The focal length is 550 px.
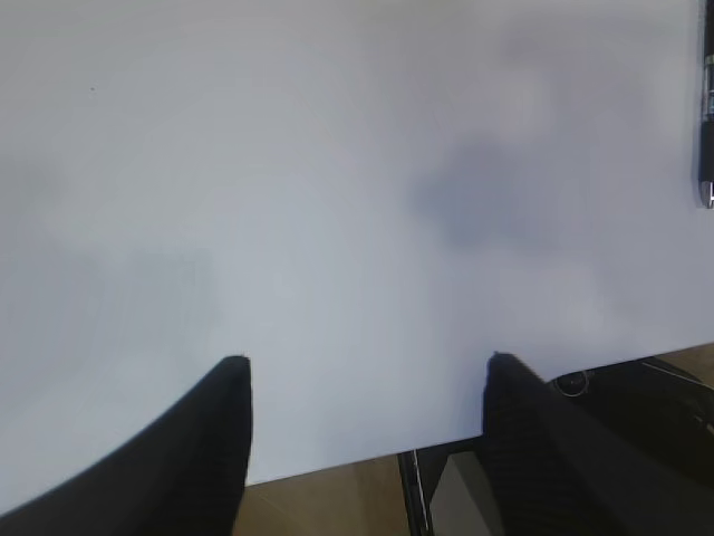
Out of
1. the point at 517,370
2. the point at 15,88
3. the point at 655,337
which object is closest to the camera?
the point at 517,370

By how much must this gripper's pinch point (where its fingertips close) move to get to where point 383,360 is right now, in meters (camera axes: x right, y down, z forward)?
(0.014, 0.037, 0.218)

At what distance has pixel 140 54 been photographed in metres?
0.367

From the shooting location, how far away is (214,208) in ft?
1.158

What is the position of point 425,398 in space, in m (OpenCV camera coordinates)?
(0.042, 0.091, 0.335)

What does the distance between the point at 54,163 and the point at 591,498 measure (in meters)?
0.378

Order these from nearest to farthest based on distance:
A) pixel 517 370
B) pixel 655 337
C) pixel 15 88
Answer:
1. pixel 517 370
2. pixel 655 337
3. pixel 15 88

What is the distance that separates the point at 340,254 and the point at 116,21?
21.7cm

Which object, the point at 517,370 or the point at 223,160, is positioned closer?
the point at 517,370

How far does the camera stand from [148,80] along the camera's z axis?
0.365 meters

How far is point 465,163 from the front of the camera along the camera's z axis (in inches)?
13.84

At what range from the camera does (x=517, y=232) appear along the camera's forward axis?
0.345 meters

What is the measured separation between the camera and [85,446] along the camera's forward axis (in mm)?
337

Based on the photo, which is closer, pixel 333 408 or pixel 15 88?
pixel 333 408

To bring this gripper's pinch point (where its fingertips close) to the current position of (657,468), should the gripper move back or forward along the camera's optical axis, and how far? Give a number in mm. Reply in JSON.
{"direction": "back", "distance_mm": 44}

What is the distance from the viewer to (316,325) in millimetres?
342

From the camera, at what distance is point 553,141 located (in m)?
0.352

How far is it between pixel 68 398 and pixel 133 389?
1.58 inches

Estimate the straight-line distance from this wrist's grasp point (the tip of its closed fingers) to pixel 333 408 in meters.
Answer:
0.225

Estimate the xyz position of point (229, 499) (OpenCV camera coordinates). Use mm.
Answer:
(-23, 46, 101)

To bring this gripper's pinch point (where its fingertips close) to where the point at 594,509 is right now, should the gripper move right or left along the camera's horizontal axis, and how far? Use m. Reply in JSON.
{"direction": "right", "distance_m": 0.027}

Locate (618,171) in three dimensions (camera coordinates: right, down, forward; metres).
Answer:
(0.165, -0.049, 0.348)

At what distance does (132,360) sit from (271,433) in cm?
9.8

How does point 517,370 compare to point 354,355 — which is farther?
point 354,355

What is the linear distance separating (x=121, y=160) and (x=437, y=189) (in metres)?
0.206

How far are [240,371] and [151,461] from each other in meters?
0.032

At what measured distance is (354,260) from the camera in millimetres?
346
